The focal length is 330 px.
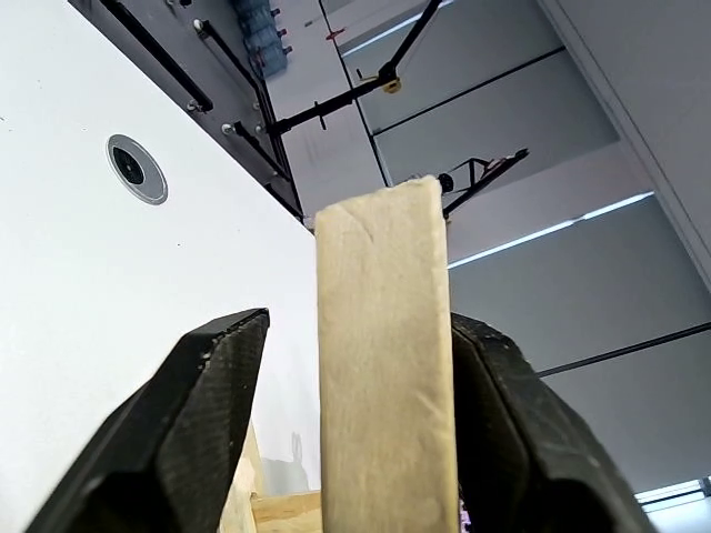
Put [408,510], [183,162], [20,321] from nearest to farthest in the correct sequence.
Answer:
[408,510], [20,321], [183,162]

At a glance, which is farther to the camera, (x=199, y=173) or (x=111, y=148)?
(x=199, y=173)

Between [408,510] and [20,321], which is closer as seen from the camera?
[408,510]

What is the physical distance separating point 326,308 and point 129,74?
362mm

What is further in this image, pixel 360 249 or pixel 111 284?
pixel 111 284

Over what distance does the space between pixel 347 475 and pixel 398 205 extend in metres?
0.06

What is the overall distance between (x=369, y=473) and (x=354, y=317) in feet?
0.10

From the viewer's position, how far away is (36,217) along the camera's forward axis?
0.609ft

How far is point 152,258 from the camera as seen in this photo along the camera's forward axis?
26.3 centimetres

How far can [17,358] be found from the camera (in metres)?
0.15

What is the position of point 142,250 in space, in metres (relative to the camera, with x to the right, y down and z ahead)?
(-0.161, -0.030, 0.256)

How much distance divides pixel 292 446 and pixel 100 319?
250mm

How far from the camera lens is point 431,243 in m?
0.07

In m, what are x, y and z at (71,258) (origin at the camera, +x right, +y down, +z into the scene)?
(-0.167, -0.019, 0.198)

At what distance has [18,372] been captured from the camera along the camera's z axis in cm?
15.3

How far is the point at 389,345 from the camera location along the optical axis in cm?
6.7

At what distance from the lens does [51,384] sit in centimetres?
16.6

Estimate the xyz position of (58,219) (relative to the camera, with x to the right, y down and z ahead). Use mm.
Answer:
(-175, -42, 199)

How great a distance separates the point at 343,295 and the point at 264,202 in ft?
1.64

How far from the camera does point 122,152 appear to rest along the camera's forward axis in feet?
0.88

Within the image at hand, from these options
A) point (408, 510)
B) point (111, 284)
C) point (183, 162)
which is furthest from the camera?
point (183, 162)

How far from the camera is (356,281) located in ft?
0.24

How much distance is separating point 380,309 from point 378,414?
0.02m
